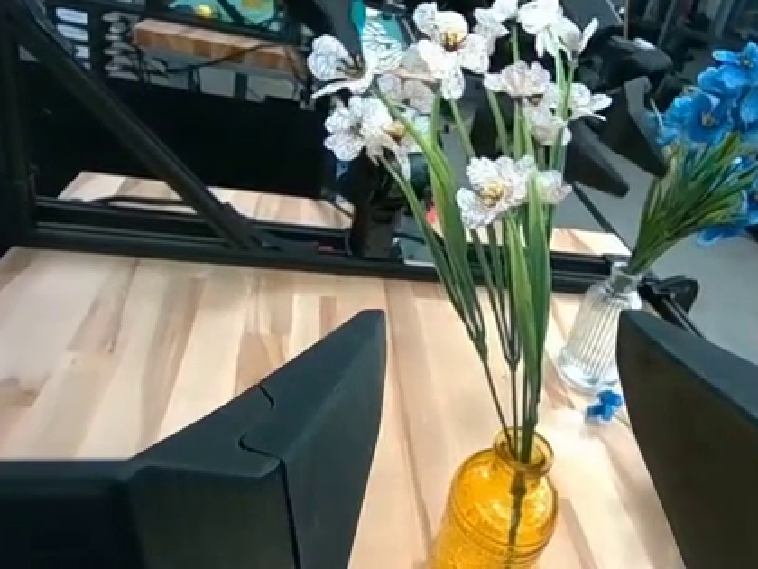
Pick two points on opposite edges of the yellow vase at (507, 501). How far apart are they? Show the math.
Physical span ≈ 6.1 cm
Endpoints: (448, 501), (556, 501)
Span in pixels = 556 − 448 = 108 px
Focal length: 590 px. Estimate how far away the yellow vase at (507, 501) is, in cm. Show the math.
Distance from the camera = focal length × physical span / span in pixels = 590 × 6.1 / 108 = 33.3 cm
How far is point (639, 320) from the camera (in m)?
0.10
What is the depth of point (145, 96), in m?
1.49
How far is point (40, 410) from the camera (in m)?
0.42
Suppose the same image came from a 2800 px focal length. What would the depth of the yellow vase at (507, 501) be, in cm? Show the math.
Distance from the camera = focal length × physical span / span in pixels = 2800 × 6.1 / 108 = 158.1 cm
